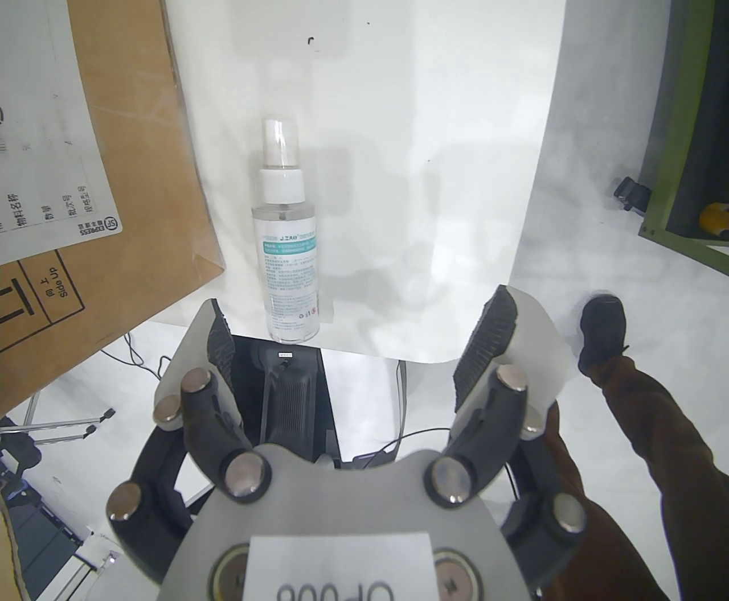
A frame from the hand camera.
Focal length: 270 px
Tell me the distance from the viewpoint to the spot at <345, 271>.
=> Around 20.2 cm
Which is at less depth: the spray bottle seen at <288, 249> or the spot at <230, 195>?
=> The spray bottle seen at <288, 249>
At what distance from the camera does the spot at <212, 135> appear?
=> Around 18.1 cm
If I'm looking through this camera, how far away is the spot at <597, 442>?
=> Around 89.8 cm
